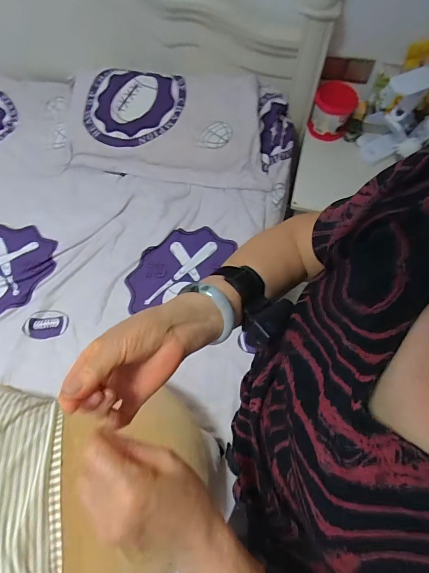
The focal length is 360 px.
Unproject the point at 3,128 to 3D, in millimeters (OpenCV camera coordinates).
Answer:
(-729, -545, 1240)

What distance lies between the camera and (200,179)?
3.773 ft

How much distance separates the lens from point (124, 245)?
109.2cm

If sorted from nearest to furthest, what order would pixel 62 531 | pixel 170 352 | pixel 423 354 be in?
pixel 423 354 → pixel 170 352 → pixel 62 531

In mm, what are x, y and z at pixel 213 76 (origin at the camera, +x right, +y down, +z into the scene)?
(-3, -653, 1117)

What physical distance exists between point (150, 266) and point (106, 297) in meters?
0.15

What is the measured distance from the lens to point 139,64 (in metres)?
1.32

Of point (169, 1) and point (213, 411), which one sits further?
point (169, 1)

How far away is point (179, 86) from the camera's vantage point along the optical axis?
118.5cm

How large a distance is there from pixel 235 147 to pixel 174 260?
41.1 cm

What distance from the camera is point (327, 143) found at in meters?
1.28

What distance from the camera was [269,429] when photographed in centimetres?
38.6

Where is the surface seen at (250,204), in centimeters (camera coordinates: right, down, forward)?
(11.2, -25.6, 111.8)

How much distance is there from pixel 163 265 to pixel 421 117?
1.00m

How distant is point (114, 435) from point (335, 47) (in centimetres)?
132.1

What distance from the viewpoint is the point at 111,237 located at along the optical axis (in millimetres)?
1081

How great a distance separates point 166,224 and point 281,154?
0.46 metres

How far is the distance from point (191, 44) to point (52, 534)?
1362 mm

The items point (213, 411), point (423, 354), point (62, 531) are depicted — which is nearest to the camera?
point (423, 354)

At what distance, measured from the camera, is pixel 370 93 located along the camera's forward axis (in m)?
1.20

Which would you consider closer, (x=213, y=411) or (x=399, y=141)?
(x=213, y=411)

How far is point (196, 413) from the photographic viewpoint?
0.89 m

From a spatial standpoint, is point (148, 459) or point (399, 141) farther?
point (399, 141)
